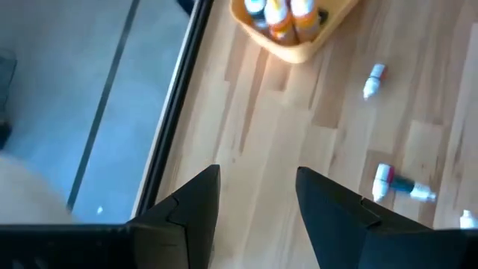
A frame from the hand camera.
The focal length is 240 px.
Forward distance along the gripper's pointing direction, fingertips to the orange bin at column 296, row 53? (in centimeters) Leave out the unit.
27.4
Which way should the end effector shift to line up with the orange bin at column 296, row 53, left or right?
right
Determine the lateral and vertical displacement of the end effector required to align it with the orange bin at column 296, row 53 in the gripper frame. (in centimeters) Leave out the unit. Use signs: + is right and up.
[7.0, 4.9]
